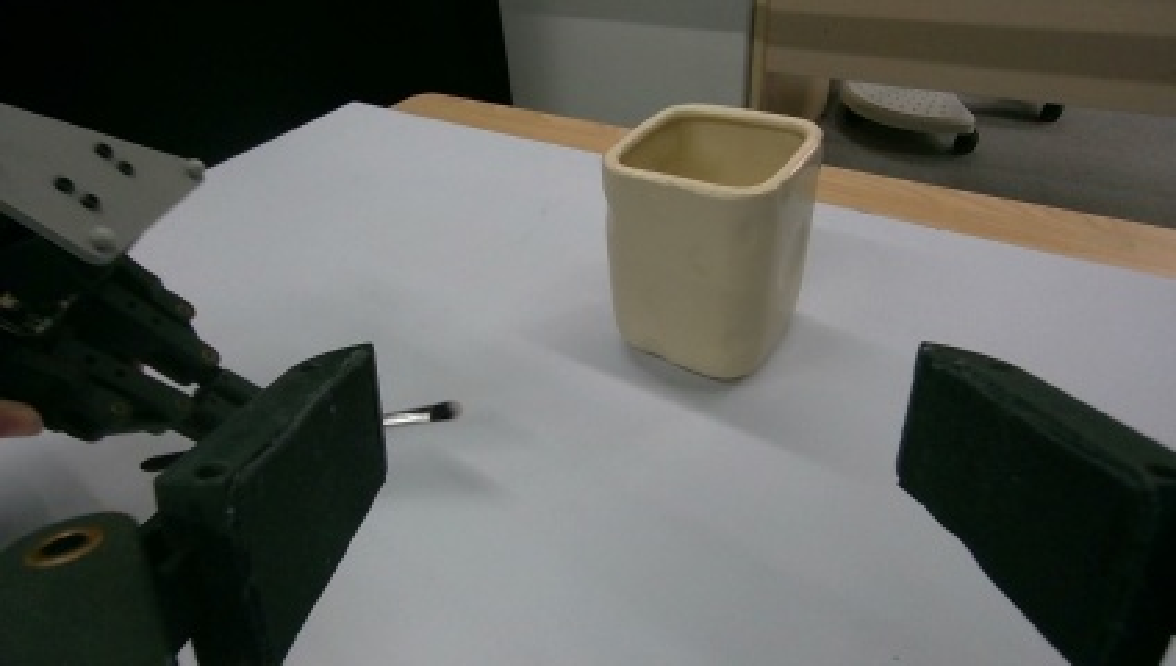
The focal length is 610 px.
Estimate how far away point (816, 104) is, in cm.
186.6
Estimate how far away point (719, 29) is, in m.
1.43
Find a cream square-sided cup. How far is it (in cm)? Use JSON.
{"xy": [675, 276], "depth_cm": 26.8}
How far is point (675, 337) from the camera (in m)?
0.29
